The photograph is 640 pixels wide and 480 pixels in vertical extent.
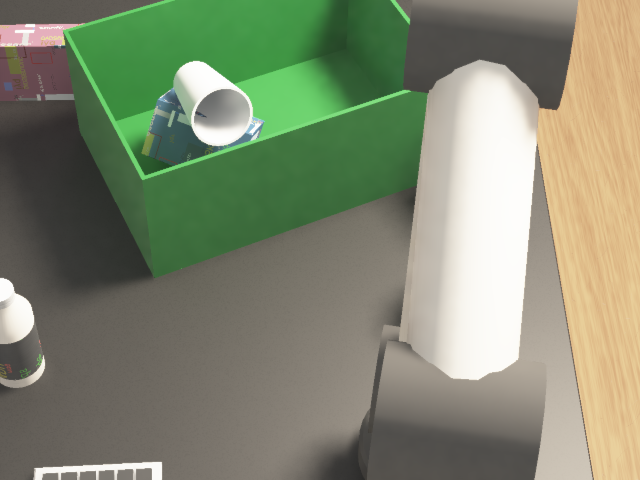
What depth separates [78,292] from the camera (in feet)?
5.052

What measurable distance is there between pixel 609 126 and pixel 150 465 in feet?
6.135

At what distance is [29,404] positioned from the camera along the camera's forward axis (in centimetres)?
144.3

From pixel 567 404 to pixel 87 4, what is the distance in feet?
2.868

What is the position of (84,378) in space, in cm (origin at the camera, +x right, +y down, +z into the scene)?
(-25.7, 15.1, 146.5)

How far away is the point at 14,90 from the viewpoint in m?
1.719

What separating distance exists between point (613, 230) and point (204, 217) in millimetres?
1482

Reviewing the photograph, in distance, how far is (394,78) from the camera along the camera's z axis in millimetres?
1686

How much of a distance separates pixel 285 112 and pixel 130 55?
21.5 centimetres

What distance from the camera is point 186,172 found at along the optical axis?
4.745 ft

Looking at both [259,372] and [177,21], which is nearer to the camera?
[259,372]

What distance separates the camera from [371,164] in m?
1.583

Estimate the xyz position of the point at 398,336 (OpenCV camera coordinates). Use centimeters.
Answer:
(7.5, 9.2, 128.5)

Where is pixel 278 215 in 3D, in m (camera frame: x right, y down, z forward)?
(-0.049, -0.029, 1.574)

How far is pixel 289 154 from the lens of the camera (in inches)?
59.14

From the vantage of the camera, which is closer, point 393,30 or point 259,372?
point 259,372

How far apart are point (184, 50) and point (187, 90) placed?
16.4 centimetres

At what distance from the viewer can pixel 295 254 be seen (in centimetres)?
158.1

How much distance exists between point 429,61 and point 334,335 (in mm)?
590

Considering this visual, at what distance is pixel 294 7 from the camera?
1707 mm
